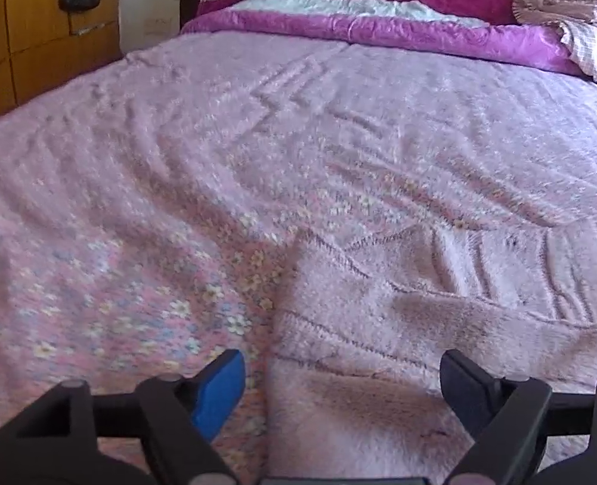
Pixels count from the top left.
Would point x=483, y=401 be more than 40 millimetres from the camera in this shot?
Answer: Yes.
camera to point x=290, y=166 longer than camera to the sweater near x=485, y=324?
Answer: Yes.
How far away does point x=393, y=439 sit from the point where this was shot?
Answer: About 142 millimetres.
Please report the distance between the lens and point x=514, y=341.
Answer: About 178 millimetres.
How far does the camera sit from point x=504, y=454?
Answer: About 63 millimetres.
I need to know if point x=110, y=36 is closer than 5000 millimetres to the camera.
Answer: Yes.
